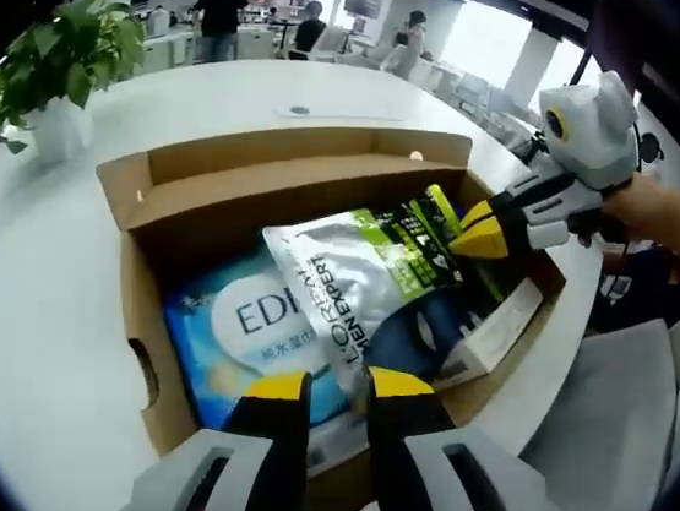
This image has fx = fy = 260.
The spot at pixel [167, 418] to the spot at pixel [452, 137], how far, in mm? Somewhere around 328 millimeters.
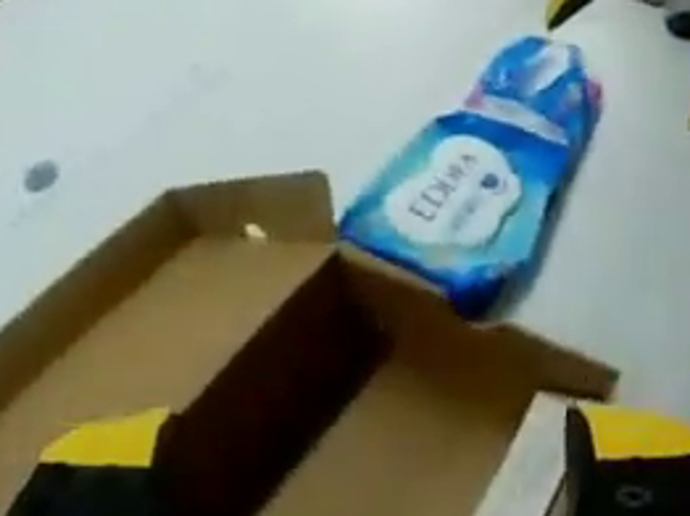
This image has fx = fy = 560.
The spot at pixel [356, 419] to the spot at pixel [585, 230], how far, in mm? Somewhere around 224 millimeters.
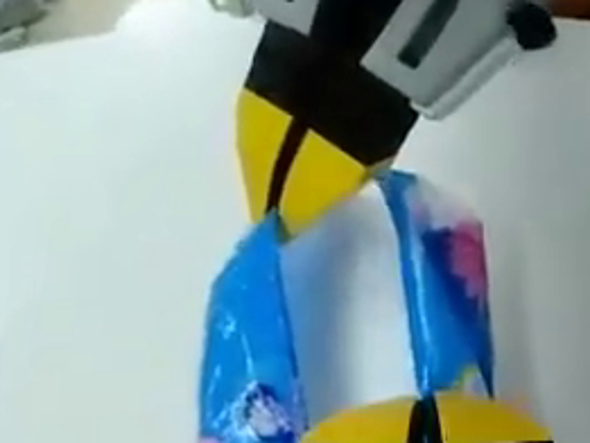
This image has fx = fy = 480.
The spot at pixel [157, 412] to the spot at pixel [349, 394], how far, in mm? Somewhere around 216 millimeters.
